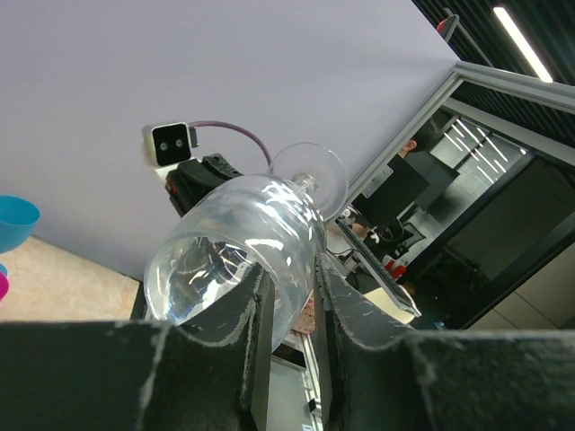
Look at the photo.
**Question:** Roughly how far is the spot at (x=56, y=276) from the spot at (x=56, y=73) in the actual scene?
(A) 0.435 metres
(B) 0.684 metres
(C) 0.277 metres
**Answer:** A

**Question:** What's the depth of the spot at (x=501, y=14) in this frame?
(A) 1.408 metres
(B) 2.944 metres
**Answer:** B

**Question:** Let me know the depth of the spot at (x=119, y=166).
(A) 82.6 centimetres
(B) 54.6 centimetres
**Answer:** A

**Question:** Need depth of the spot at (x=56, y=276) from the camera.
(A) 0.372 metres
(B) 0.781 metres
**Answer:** B

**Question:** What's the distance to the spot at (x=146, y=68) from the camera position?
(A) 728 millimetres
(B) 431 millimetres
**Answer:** A

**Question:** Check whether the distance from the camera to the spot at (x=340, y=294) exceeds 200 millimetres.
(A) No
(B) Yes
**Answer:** A

